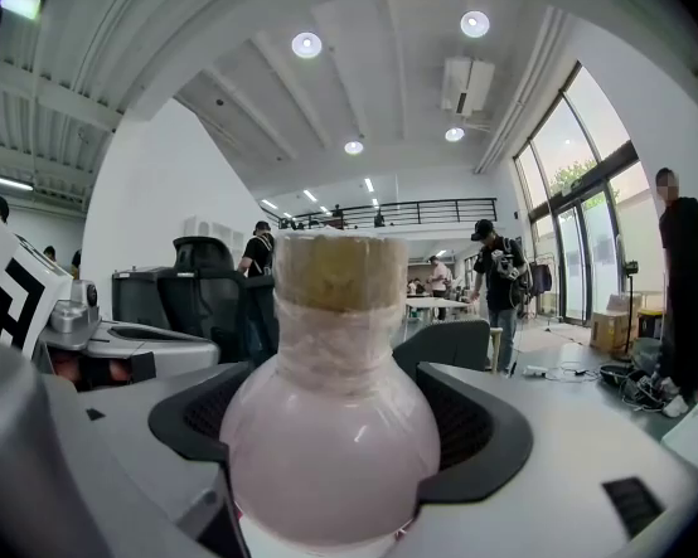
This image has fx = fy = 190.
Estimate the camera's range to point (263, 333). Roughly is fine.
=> Roughly 72 centimeters.
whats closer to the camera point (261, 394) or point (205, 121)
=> Point (261, 394).
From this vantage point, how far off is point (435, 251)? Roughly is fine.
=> Roughly 521 centimeters.
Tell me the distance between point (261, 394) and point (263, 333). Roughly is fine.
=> Roughly 74 centimeters.
